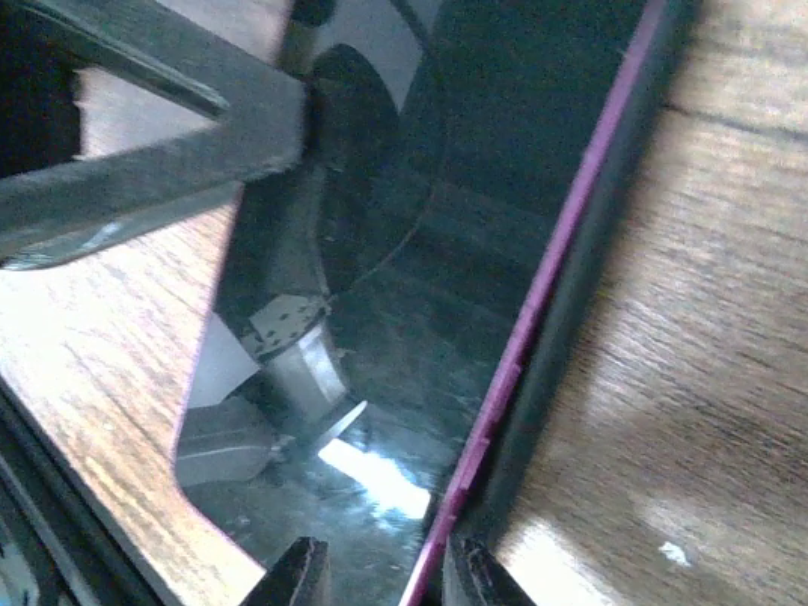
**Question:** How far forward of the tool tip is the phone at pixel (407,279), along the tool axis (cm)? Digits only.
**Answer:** 3.9

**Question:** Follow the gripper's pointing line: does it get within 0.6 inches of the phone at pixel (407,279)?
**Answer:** Nope

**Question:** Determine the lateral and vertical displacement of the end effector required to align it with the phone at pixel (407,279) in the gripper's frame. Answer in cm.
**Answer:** right by 0.4; up by 3.7

